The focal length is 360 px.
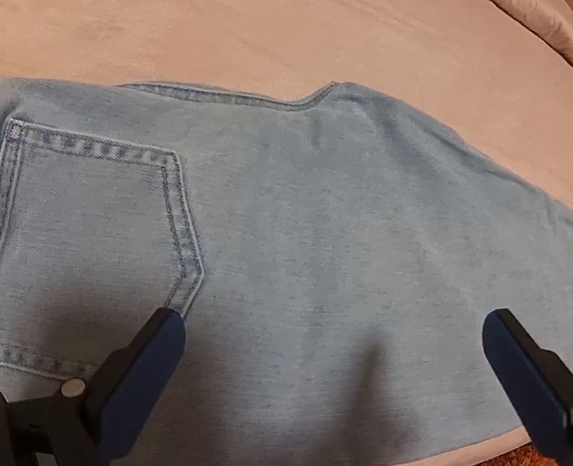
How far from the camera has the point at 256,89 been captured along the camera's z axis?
0.206m

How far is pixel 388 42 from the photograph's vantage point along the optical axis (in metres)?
0.288

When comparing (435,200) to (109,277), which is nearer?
(109,277)

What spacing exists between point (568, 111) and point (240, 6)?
0.516m

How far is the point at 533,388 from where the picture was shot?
0.226ft

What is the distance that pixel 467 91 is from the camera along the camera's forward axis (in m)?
0.302

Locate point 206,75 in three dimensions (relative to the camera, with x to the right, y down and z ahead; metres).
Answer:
(-0.050, -0.093, 0.199)

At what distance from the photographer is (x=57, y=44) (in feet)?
0.568

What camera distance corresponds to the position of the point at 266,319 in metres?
0.155

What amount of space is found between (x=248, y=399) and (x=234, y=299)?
0.043 meters

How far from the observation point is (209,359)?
0.139 m

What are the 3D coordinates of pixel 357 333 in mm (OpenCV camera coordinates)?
(33, 48, 166)

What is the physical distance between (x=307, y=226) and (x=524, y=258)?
172mm

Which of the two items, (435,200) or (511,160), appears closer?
(435,200)

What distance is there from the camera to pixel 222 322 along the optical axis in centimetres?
14.8

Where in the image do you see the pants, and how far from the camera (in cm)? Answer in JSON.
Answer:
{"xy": [278, 202], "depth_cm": 18.1}

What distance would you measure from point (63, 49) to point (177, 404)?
0.679 feet

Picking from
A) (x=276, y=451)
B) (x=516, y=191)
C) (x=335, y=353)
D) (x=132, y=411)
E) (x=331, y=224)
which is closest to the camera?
(x=132, y=411)
